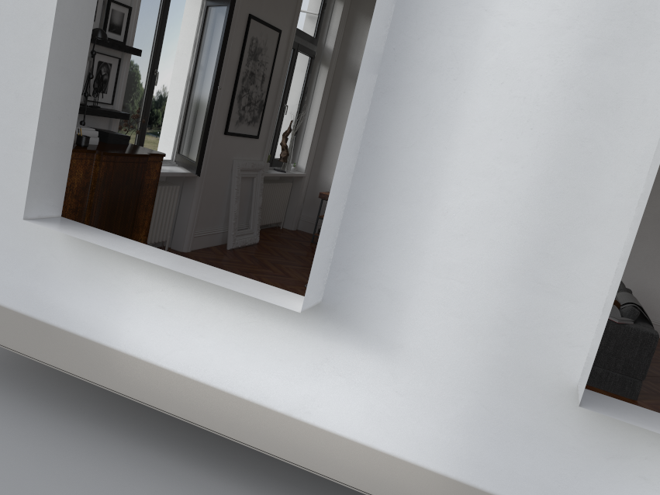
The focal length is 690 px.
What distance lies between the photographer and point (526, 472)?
3252 mm

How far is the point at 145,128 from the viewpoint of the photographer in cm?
671

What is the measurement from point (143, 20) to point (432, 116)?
3995 millimetres

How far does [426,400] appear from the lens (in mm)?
3372

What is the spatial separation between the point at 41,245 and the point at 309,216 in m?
6.94

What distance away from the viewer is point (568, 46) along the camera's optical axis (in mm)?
3017

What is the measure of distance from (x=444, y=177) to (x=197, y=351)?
1.63 m

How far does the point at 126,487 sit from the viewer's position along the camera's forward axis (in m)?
3.73

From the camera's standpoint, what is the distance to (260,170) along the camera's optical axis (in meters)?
8.77

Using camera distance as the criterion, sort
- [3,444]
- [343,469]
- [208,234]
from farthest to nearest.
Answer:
[208,234] → [3,444] → [343,469]

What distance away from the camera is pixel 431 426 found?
338 cm

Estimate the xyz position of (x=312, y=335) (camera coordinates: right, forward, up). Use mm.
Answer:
(-88, 3529, -453)

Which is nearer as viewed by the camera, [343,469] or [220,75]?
[343,469]

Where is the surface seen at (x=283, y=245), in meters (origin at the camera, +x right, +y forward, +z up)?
(-0.63, 9.31, 0.03)

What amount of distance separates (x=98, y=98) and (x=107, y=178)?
1014 mm

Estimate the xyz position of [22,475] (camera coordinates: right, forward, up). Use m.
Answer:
(-1.62, 3.61, -1.21)

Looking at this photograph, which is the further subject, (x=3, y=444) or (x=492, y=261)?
(x=3, y=444)

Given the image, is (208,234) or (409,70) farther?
(208,234)

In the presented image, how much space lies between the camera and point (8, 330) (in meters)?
4.15

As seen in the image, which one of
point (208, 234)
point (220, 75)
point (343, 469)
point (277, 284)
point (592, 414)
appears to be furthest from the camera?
point (208, 234)

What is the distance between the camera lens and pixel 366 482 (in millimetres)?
3515

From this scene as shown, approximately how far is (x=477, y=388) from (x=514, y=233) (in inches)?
30.1

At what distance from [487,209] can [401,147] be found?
1.65ft
